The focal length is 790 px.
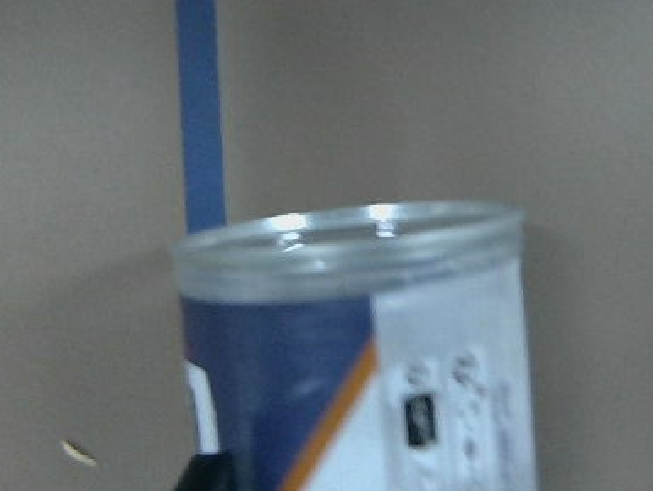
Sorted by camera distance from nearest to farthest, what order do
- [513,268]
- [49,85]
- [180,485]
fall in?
[180,485] < [513,268] < [49,85]

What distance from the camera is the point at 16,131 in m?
0.20

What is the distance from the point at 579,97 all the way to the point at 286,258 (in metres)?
0.10

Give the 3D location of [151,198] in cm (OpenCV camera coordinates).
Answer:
(-4.4, -1.2, 20.5)

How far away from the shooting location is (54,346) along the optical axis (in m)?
0.21

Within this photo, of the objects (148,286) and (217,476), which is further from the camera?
(148,286)

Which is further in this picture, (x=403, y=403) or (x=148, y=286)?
(x=148, y=286)

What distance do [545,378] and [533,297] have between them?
0.077 feet

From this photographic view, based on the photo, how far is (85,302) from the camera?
0.21m

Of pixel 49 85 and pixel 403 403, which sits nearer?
pixel 403 403

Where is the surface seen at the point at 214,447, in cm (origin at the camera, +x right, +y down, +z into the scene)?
(-2.2, 4.0, 16.1)

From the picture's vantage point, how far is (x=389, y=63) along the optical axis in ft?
0.67

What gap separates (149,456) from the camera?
0.21m

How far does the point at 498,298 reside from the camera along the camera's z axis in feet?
0.53

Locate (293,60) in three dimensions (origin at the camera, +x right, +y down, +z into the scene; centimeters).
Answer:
(-0.9, -4.8, 20.2)

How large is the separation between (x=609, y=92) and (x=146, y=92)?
0.406 feet

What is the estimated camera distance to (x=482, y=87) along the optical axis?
0.677 ft

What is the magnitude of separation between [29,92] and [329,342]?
10.7 cm

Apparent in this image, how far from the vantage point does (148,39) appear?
199mm

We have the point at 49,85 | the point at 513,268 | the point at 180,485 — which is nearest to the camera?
the point at 180,485

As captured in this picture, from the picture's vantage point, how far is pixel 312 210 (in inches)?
8.18

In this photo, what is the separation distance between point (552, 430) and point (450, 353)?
0.290ft

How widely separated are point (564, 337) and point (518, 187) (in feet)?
0.15
